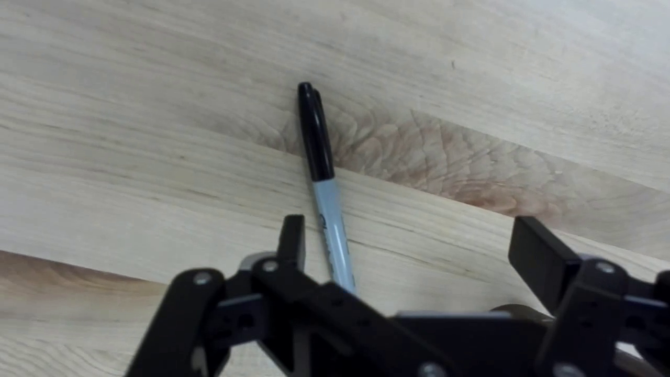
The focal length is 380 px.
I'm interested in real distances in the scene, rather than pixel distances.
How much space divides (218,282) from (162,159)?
0.114 metres

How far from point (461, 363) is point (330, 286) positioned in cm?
3.5

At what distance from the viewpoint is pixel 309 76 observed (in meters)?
0.203

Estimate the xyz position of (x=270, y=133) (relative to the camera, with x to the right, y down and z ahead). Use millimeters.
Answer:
(-35, -30, 203)

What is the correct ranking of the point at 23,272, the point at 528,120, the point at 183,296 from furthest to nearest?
the point at 528,120 → the point at 23,272 → the point at 183,296

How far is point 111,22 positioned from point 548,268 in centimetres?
21.7

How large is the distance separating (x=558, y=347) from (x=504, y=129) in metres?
0.172

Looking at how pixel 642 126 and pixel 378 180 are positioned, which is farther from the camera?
pixel 642 126

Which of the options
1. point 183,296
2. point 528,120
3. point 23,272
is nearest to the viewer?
point 183,296

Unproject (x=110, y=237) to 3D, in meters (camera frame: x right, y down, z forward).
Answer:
(-0.116, 0.024, 0.196)

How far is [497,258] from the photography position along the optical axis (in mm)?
234

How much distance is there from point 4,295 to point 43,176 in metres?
0.064

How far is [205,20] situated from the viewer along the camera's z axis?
0.191 m

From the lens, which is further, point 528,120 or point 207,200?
point 528,120

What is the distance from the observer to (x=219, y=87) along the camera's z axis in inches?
7.72

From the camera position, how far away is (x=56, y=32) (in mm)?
181

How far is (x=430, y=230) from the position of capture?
22.4 centimetres

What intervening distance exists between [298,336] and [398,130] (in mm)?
144

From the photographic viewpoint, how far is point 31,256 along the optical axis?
0.191 meters

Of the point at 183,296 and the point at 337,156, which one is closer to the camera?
the point at 183,296

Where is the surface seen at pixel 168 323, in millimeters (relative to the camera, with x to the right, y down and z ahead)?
(-40, 31, 90)

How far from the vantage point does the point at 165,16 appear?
7.41 inches

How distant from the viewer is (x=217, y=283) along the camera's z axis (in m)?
0.106
